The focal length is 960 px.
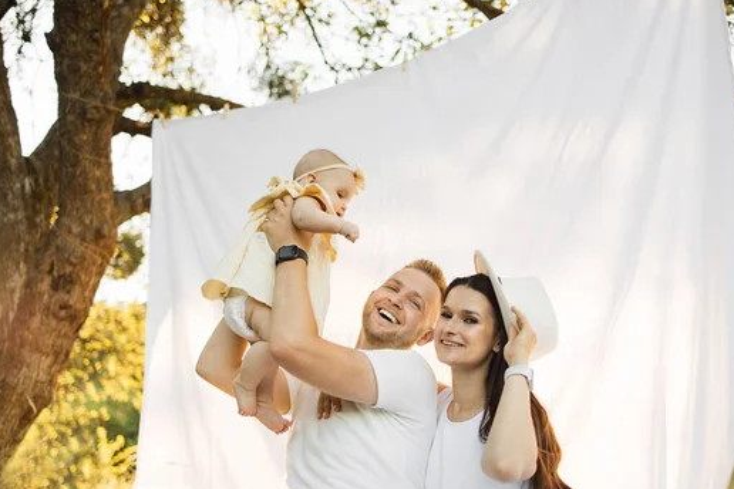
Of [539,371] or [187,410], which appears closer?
[539,371]

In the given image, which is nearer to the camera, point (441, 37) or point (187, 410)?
point (187, 410)

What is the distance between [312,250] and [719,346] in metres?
0.91

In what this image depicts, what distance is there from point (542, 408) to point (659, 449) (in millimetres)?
357

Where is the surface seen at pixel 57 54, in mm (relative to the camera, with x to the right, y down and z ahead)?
(-1296, -795, 4053)

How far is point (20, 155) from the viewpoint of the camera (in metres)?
4.03

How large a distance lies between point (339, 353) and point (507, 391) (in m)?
0.34

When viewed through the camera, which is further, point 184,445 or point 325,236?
point 184,445

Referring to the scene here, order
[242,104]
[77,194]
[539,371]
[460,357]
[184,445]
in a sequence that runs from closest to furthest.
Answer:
1. [460,357]
2. [539,371]
3. [184,445]
4. [77,194]
5. [242,104]

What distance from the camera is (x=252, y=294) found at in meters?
2.10

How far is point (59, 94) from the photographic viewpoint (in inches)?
160

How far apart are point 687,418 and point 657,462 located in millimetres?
176

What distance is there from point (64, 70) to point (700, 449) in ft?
10.0

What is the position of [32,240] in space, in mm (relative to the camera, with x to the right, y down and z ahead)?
(-1386, -15, 3995)

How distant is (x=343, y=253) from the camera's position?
9.59 feet

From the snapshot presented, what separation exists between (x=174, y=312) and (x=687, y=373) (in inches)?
67.5

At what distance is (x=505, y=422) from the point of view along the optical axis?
1.86 m

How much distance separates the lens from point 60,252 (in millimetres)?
3937

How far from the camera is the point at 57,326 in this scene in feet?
13.0

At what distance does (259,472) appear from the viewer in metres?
2.98

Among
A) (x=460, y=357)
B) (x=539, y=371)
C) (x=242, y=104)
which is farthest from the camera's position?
(x=242, y=104)

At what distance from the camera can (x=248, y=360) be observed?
7.07ft

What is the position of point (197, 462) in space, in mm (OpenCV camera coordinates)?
(-542, 696, 3068)
